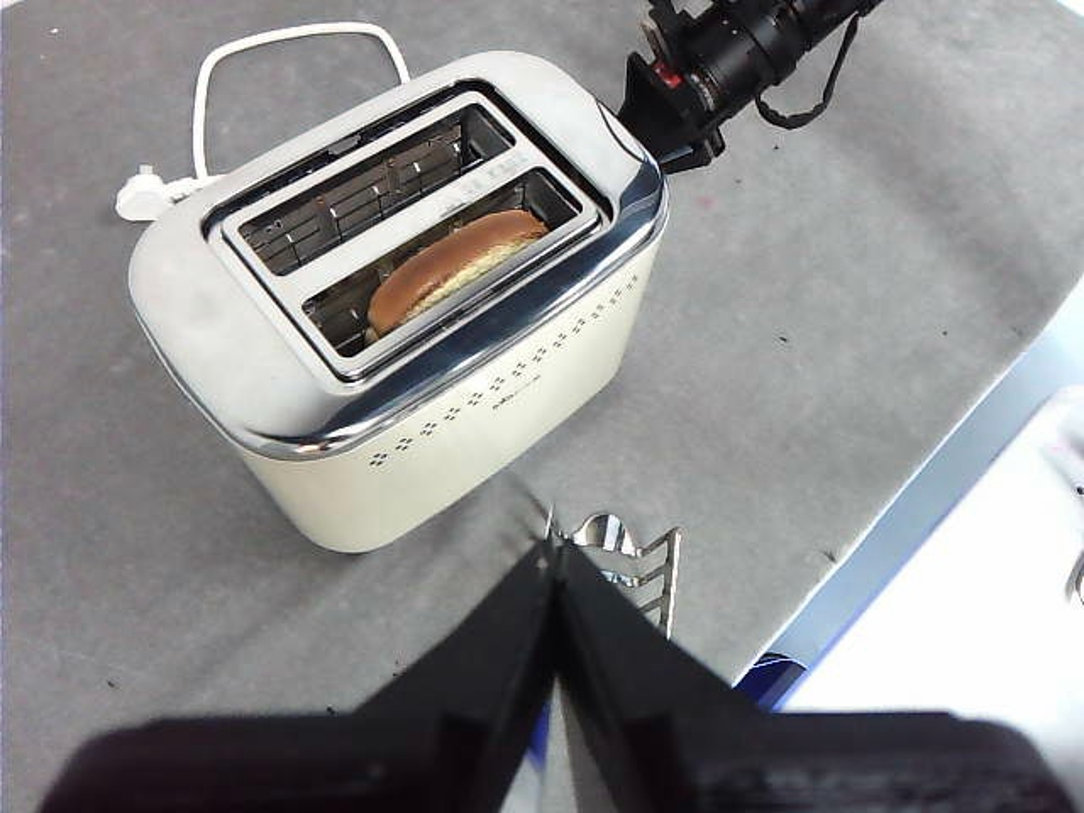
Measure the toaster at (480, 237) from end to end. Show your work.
Real size ≈ 24.8 cm
Opposite edges: (211, 424), (629, 135)
Size in pixels = √((629 - 211)² + (424 - 135)²) = 508 px
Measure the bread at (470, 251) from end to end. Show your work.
Real size ≈ 9.5 cm
Opposite edges: (368, 315), (530, 214)
Size in pixels = √((530 - 368)² + (315 - 214)²) = 191 px
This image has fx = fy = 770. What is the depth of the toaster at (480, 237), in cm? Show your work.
Depth = focal length · real size / size in pixels = 770 · 24.8 / 508 = 37.6 cm
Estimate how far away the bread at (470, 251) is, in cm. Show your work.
Depth = focal length · real size / size in pixels = 770 · 9.5 / 191 = 38.3 cm
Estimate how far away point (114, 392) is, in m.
0.511
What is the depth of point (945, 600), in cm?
49.8
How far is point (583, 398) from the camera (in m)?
0.505
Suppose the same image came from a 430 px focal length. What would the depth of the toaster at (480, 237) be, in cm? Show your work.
Depth = focal length · real size / size in pixels = 430 · 24.8 / 508 = 21.0 cm
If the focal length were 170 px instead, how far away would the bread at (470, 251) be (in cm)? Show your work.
Depth = focal length · real size / size in pixels = 170 · 9.5 / 191 = 8.5 cm
